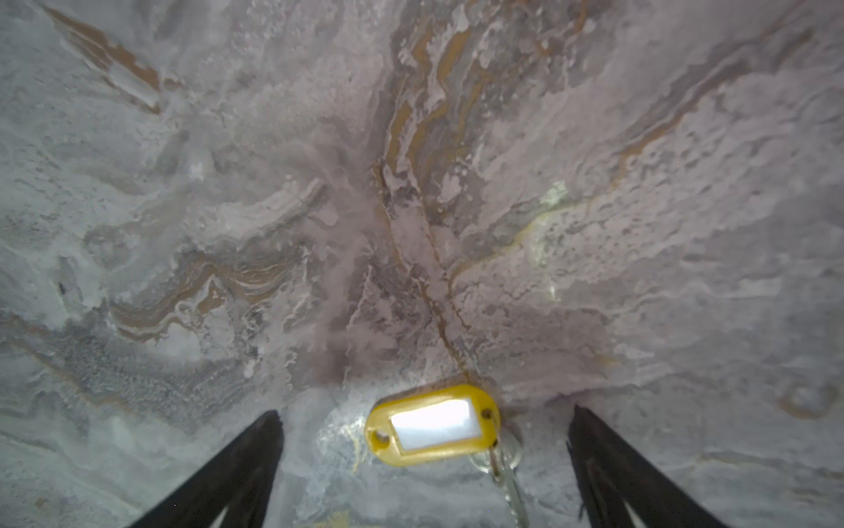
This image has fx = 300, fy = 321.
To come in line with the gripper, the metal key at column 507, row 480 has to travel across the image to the left.
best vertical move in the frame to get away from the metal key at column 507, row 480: up
